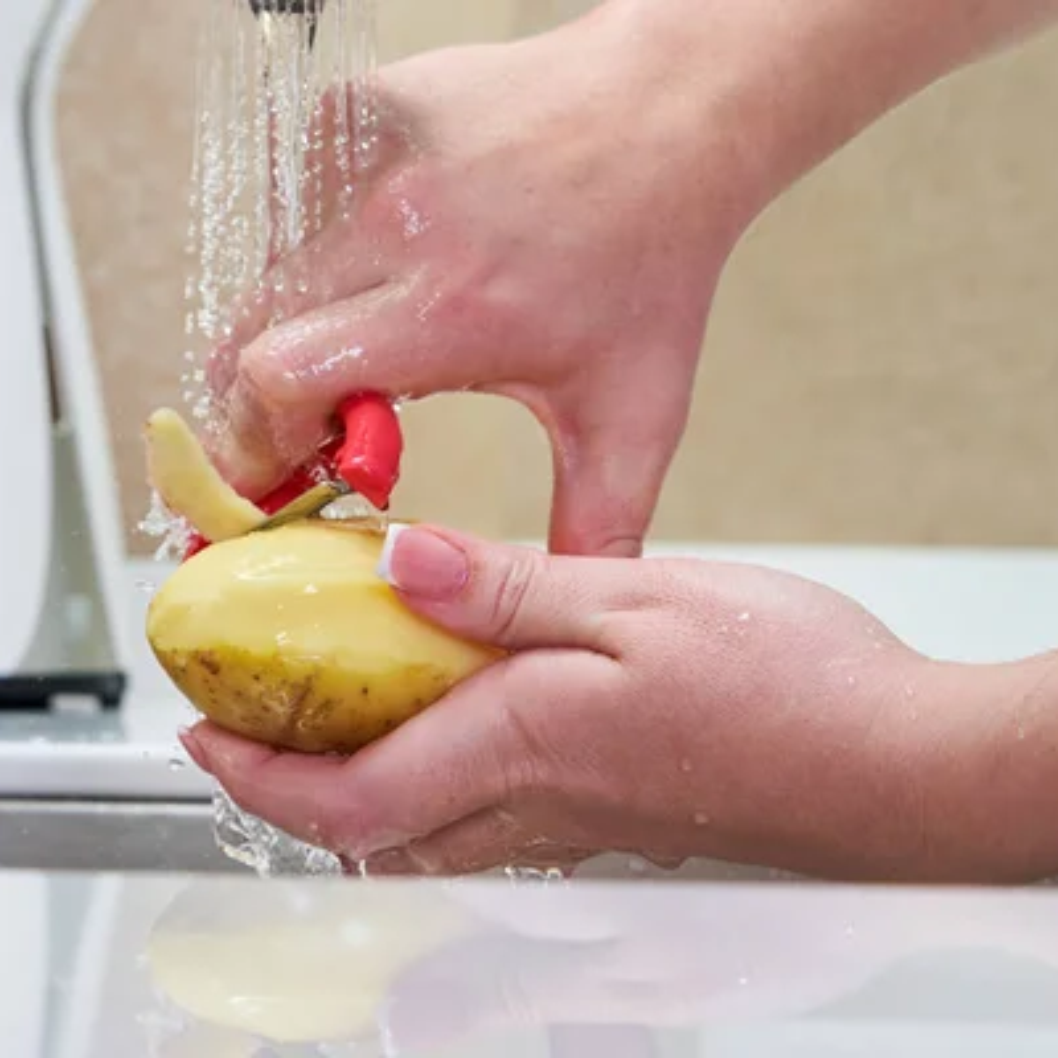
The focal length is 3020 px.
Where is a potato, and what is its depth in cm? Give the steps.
Pixel: (289, 620)
Edges: (146, 440), (408, 718)
Span in the image = sqrt((408 - 146)^2 + (718 - 440)^2) = 382 px
Actual span: about 7.6 cm
Depth = focal length * actual span / span in the image = 3020 * 7.6 / 382 = 60.1 cm
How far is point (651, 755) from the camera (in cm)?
58.8
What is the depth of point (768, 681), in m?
0.580
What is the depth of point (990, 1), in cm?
70.4
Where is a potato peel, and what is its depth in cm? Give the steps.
Pixel: (194, 480)
Edges: (146, 421), (239, 535)
Span in the image = sqrt((239 - 146)^2 + (535 - 421)^2) = 147 px
Actual span: about 3.0 cm
Depth = focal length * actual span / span in the image = 3020 * 3.0 / 147 = 61.6 cm
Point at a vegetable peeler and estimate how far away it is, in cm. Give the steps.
Pixel: (339, 466)
Edges: (186, 556), (398, 421)
Span in the image = sqrt((398 - 186)^2 + (556 - 421)^2) = 251 px
Actual span: about 5.3 cm
Depth = focal length * actual span / span in the image = 3020 * 5.3 / 251 = 63.8 cm
